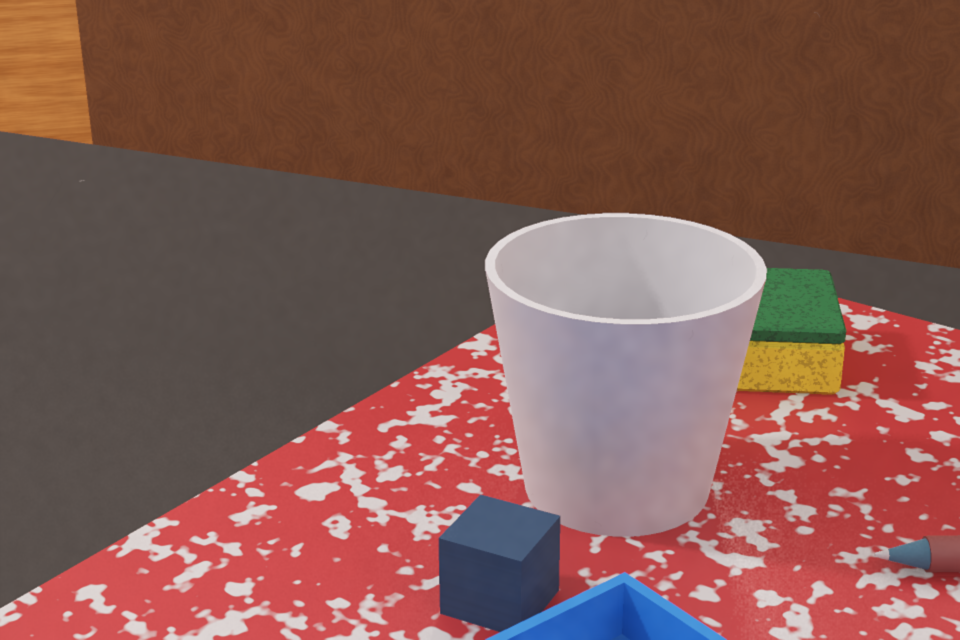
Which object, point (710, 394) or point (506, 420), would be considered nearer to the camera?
point (710, 394)

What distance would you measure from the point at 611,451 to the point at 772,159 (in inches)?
19.83

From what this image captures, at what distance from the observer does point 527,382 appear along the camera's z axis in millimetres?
470

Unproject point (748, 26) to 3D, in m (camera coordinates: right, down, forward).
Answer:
(0.159, -0.174, 0.904)

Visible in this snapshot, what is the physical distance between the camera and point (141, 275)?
67.7 centimetres

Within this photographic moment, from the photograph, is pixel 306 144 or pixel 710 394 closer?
pixel 710 394

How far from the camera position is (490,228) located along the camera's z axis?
0.725m

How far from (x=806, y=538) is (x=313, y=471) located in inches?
6.54

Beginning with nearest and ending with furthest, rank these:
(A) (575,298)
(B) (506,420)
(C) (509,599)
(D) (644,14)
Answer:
(C) (509,599), (A) (575,298), (B) (506,420), (D) (644,14)

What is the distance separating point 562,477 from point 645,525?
31mm

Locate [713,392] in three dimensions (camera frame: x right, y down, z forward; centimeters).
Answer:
(7.1, 2.2, 46.5)

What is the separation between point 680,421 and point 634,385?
2.2cm

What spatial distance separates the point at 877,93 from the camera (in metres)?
0.890

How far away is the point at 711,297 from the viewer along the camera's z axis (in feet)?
1.660

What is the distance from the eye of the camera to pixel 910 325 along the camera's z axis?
2.051 ft

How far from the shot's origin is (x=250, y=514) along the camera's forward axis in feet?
1.636

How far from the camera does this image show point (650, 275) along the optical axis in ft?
1.702
